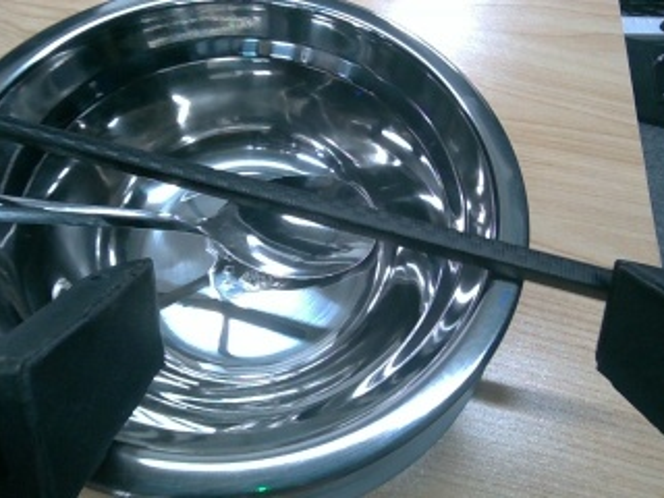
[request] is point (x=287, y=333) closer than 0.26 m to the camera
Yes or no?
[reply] Yes.
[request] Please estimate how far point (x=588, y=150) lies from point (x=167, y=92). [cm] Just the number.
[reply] 16.5
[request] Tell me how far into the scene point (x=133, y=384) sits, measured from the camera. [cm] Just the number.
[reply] 7.5
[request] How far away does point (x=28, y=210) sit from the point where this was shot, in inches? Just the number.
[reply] 4.0
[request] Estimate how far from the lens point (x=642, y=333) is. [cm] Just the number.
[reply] 7.8
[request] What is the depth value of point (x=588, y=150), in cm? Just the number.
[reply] 18.6
